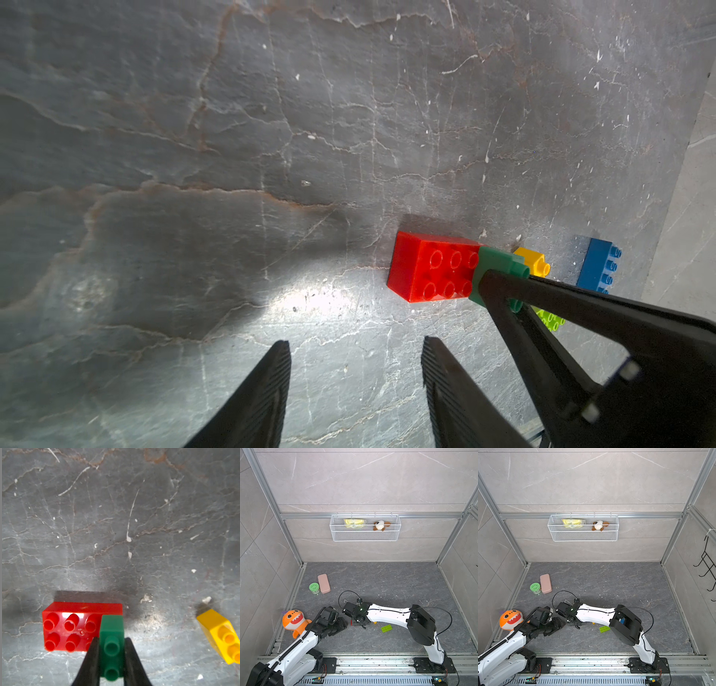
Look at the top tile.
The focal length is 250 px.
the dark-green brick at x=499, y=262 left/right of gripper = right
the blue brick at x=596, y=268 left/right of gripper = right
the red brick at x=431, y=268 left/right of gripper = right
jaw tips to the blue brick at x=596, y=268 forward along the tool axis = 17.7 centimeters
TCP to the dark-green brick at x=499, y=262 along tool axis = 5.4 centimeters
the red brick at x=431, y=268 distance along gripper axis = 4.6 centimeters
